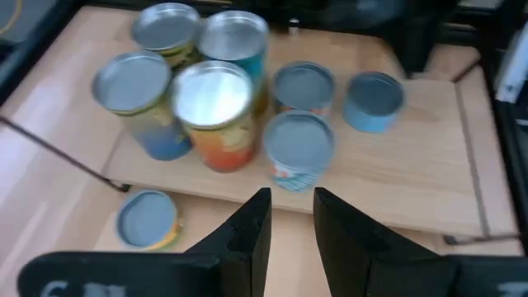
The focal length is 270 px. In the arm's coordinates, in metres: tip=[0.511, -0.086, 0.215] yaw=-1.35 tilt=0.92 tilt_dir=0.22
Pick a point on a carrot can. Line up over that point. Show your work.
Carrot can: at (211, 95)
Where the gripper would land: (274, 274)
Error right in the picture ≈ -0.056 m
Error up in the picture ≈ 0.116 m
Picture right, in the arm's axes = (cos(yaw), sin(yaw)) = (cos(-1.35), sin(-1.35)) = (0.219, -0.976)
Picture up, in the arm's axes = (-sin(yaw), cos(yaw)) = (0.976, 0.219)
Move = error right × picture right + error up × picture up = -0.056 × (0.219, -0.976) + 0.116 × (0.976, 0.219) = (0.101, 0.080) m
Goal = tip + move = (0.511, -0.086) + (0.101, 0.080) = (0.612, -0.006) m
Distance to move = √(0.101² + 0.080²) = 0.129 m
Already lined up (within 0.02 m)? 0.129 ≥ 0.02, so no
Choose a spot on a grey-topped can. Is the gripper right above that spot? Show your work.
Grey-topped can: at (299, 139)
Where the gripper would land: (274, 274)
Error right in the picture ≈ 0.022 m
Error up in the picture ≈ 0.103 m
Picture right, in the arm's axes = (cos(yaw), sin(yaw)) = (cos(-1.35), sin(-1.35)) = (0.219, -0.976)
Picture up, in the arm's axes = (-sin(yaw), cos(yaw)) = (0.976, 0.219)
Move = error right × picture right + error up × picture up = 0.022 × (0.219, -0.976) + 0.103 × (0.976, 0.219) = (0.105, 0.001) m
Goal = tip + move = (0.511, -0.086) + (0.105, 0.001) = (0.616, -0.085) m
Distance to move = √(0.105² + 0.001²) = 0.105 m
Lined up (within 0.02 m)? 0.105 ≥ 0.02, so no
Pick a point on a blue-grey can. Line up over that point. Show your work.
Blue-grey can: at (130, 82)
Where the gripper would land: (274, 274)
Error right in the picture ≈ -0.128 m
Error up in the picture ≈ 0.131 m
Picture right, in the arm's axes = (cos(yaw), sin(yaw)) = (cos(-1.35), sin(-1.35)) = (0.219, -0.976)
Picture up, in the arm's axes = (-sin(yaw), cos(yaw)) = (0.976, 0.219)
Move = error right × picture right + error up × picture up = -0.128 × (0.219, -0.976) + 0.131 × (0.976, 0.219) = (0.100, 0.154) m
Goal = tip + move = (0.511, -0.086) + (0.100, 0.154) = (0.611, 0.068) m
Distance to move = √(0.100² + 0.154²) = 0.184 m
Already lined up (within 0.02 m)? 0.184 ≥ 0.02, so no
